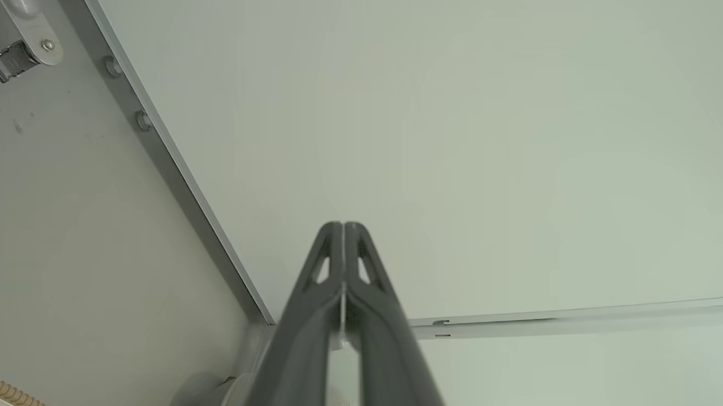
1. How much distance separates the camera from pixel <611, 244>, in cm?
70.5 centimeters
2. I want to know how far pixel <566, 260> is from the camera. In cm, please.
74.1 centimeters
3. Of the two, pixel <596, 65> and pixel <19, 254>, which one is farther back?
pixel <596, 65>
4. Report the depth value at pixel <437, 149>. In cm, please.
63.5 centimeters
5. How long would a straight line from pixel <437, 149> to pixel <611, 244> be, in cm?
36.6 centimeters
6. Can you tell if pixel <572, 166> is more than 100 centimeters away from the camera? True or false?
false
